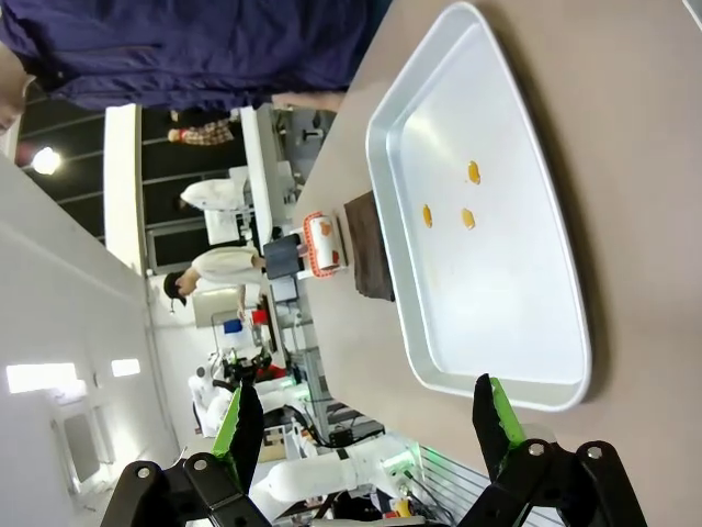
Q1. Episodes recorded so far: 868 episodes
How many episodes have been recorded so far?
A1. 868 episodes

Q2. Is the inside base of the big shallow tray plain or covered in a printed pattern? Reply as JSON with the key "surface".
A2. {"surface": "plain"}

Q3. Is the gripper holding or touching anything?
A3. No, the gripper fingers are open with nothing held between them.

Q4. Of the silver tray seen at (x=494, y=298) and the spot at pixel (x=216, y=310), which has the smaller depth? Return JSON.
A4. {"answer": "silver tray seen at (x=494, y=298)"}

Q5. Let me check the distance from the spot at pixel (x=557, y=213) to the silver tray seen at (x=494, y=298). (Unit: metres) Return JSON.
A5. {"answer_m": 0.136}

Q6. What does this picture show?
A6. A sideways view of a workspace where a shallow pale tray with three small orange-brown pieces sits on a table, with black and green gripper fingers at the edge and people and robot equipment in the background.

